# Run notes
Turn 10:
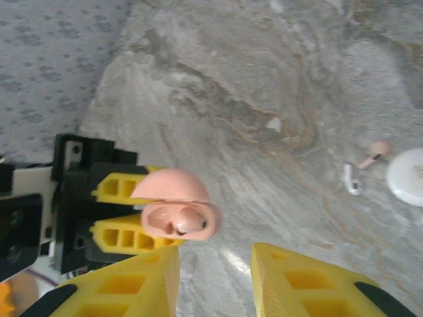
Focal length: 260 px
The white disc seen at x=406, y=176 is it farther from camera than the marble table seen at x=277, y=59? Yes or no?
no

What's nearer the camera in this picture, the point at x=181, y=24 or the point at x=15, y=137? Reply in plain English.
The point at x=181, y=24 is nearer the lens.

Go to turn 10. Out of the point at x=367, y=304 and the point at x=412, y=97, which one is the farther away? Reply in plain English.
The point at x=412, y=97, by depth.

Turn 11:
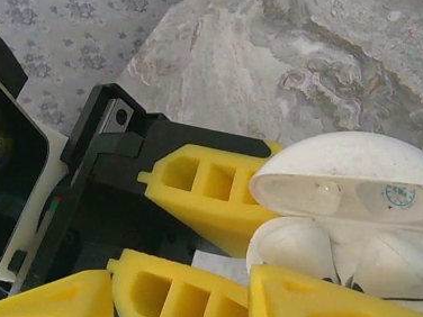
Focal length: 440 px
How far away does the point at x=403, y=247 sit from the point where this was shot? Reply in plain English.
It's about 9.2 centimetres away.

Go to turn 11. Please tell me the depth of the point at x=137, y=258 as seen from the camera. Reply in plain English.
12.1 centimetres or so.

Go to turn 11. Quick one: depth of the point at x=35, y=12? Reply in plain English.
About 61.1 centimetres from the camera.

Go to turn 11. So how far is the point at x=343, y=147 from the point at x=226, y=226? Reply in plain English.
Estimated: 4.5 centimetres.

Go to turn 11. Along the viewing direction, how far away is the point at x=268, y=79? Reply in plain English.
43.0 centimetres or so.

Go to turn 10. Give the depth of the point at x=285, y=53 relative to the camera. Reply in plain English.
I'd estimate 33.7 centimetres.

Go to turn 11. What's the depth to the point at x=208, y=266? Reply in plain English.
Depth: 38.2 centimetres.

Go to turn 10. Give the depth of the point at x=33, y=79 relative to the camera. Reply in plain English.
The point at x=33, y=79 sits about 61.6 centimetres away.

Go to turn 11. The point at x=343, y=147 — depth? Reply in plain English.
Roughly 9.9 centimetres.

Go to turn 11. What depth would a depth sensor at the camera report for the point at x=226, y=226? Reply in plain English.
It's about 12.9 centimetres away.

